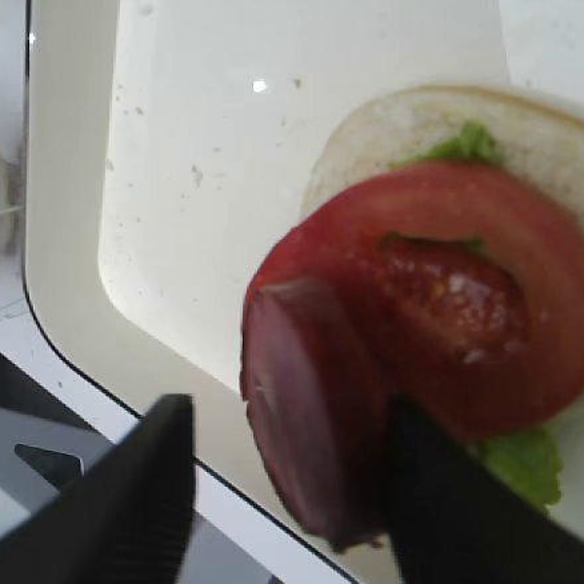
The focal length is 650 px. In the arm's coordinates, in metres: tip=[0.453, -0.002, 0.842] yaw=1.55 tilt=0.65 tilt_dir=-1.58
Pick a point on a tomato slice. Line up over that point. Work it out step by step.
Tomato slice: at (488, 312)
Where the gripper would land: (289, 446)
Gap right in the picture ≈ 0.022 m
Gap up in the picture ≈ 0.020 m
Picture right, in the arm's axes = (cos(yaw), sin(yaw)) = (cos(1.55), sin(1.55)) = (0.021, 1.000)
Picture up, in the arm's axes = (-sin(yaw), cos(yaw)) = (-1.000, 0.021)
Move = gap right * picture right + gap up * picture up = 0.022 * (0.021, 1.000) + 0.020 * (-1.000, 0.021) = (-0.020, 0.022) m
New position = tip + move = (0.453, -0.002) + (-0.020, 0.022) = (0.433, 0.020) m
Length of the move = sqrt((-0.020)^2 + 0.022^2) = 0.030 m
Lined up already (within 0.02 m)? 0.030 >= 0.02, so no
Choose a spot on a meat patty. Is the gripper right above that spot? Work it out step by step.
Meat patty: at (314, 407)
Where the gripper would land: (289, 446)
Gap right in the picture ≈ 0.007 m
Gap up in the picture ≈ 0.012 m
Picture right, in the arm's axes = (cos(yaw), sin(yaw)) = (cos(1.55), sin(1.55)) = (0.021, 1.000)
Picture up, in the arm's axes = (-sin(yaw), cos(yaw)) = (-1.000, 0.021)
Move = gap right * picture right + gap up * picture up = 0.007 * (0.021, 1.000) + 0.012 * (-1.000, 0.021) = (-0.012, 0.007) m
New position = tip + move = (0.453, -0.002) + (-0.012, 0.007) = (0.441, 0.005) m
Length of the move = sqrt((-0.012)^2 + 0.007^2) = 0.014 m
Lined up (within 0.02 m)? 0.014 < 0.02, so yes
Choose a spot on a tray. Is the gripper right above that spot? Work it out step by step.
Tray: at (74, 168)
Where the gripper would land: (289, 446)
Gap right in the picture ≈ -0.121 m
Gap up in the picture ≈ 0.025 m
Picture right, in the arm's axes = (cos(yaw), sin(yaw)) = (cos(1.55), sin(1.55)) = (0.021, 1.000)
Picture up, in the arm's axes = (-sin(yaw), cos(yaw)) = (-1.000, 0.021)
Move = gap right * picture right + gap up * picture up = -0.121 * (0.021, 1.000) + 0.025 * (-1.000, 0.021) = (-0.028, -0.120) m
New position = tip + move = (0.453, -0.002) + (-0.028, -0.120) = (0.425, -0.122) m
Length of the move = sqrt((-0.028)^2 + (-0.120)^2) = 0.123 m
Lined up (within 0.02 m)? 0.123 >= 0.02, so no
